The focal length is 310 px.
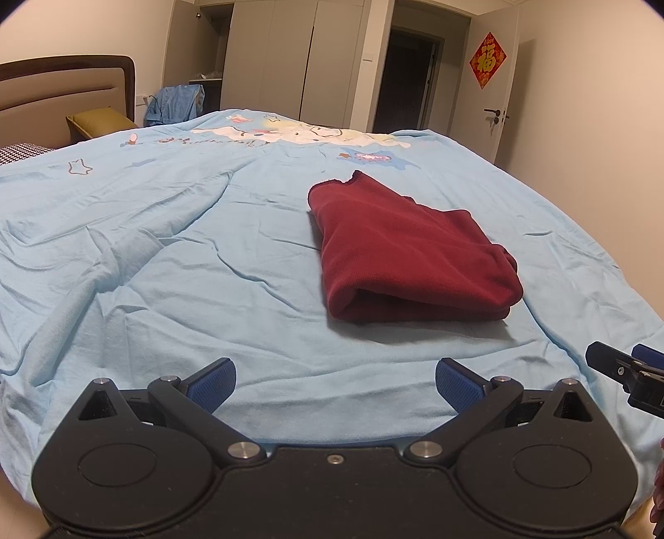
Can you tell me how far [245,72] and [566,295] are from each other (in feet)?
10.540

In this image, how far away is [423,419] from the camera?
19.4 centimetres

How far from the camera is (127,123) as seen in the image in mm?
1362

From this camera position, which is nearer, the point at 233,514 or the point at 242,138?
the point at 233,514

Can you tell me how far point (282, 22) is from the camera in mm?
2162

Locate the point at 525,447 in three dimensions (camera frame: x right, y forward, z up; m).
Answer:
(0.042, 0.053, -0.036)

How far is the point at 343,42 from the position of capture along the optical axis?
7.563 feet

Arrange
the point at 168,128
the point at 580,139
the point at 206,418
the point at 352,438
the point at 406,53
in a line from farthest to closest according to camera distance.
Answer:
the point at 406,53, the point at 580,139, the point at 168,128, the point at 352,438, the point at 206,418

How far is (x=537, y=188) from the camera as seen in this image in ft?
6.602

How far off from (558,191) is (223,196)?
2249 mm

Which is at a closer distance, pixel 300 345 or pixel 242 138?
pixel 300 345

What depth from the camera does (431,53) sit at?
3.444 m

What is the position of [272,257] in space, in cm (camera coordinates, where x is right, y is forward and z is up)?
(-7.2, 33.5, 3.1)

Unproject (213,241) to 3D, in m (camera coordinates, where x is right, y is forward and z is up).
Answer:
(-0.148, 0.348, 0.052)

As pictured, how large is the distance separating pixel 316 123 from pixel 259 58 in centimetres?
92.0

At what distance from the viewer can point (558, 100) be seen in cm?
161.6

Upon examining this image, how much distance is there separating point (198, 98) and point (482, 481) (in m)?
3.016

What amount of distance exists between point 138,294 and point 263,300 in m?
0.118

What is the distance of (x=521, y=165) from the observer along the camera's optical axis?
2200 millimetres

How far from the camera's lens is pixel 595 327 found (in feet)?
1.065

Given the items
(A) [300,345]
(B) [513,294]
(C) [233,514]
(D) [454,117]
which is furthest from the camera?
(D) [454,117]

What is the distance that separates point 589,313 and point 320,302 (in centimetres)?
39.3

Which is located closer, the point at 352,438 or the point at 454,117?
the point at 352,438
